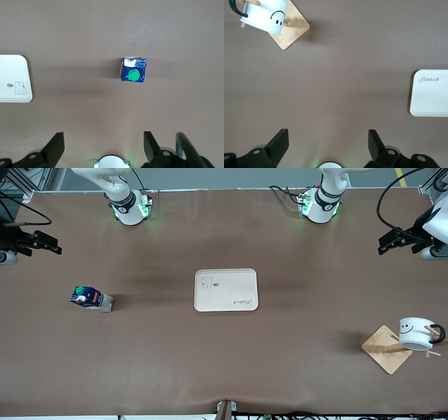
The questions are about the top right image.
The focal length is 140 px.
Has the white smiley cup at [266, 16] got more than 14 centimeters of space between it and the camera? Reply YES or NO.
YES

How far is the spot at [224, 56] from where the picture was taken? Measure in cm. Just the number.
62.2

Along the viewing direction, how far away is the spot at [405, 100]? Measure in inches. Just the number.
25.0

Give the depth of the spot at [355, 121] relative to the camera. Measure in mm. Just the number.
665

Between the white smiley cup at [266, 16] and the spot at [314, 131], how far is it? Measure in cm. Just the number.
54.6

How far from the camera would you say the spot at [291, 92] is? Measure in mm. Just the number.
647

